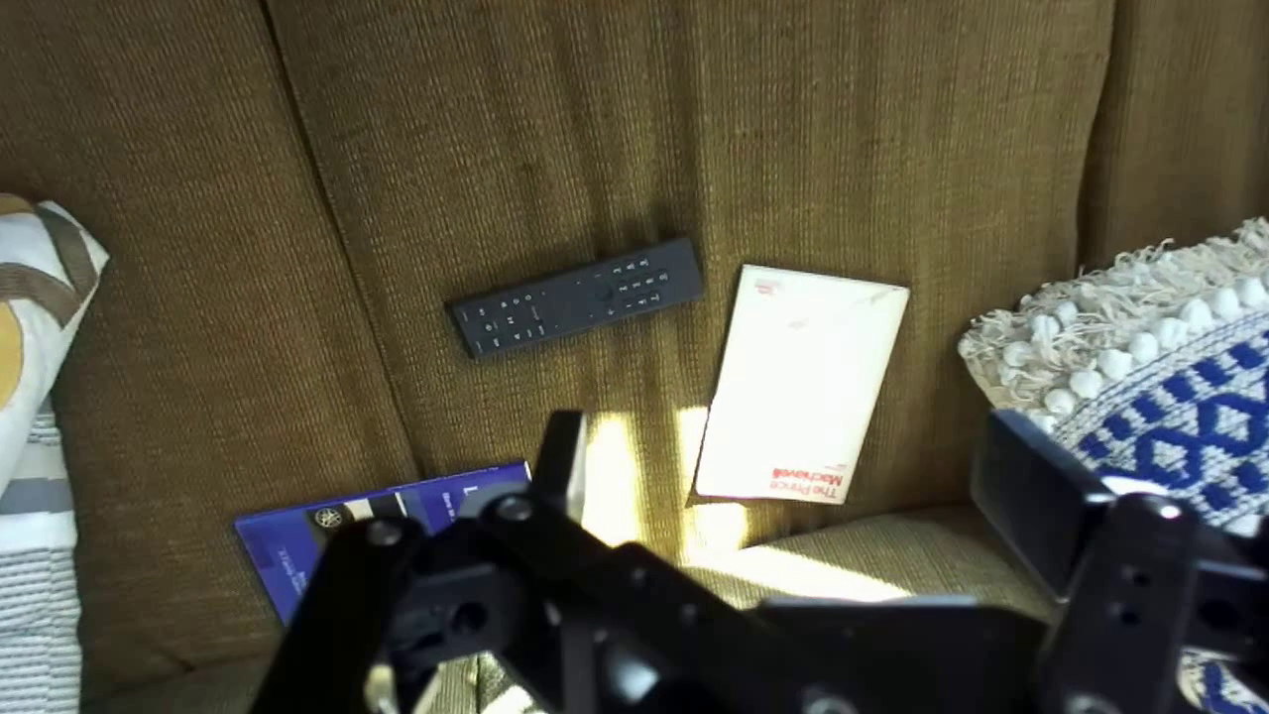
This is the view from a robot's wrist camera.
Looking at the knitted pillow at [1125, 355] and the blue book at [284, 534], the one further back is the blue book.
Taking depth into account, the knitted pillow at [1125, 355] and the blue book at [284, 534] are 60.9 cm apart.
The length of the black remote is about 17.0 cm.
From the image, the width of the black remote is estimated at 4.3 cm.
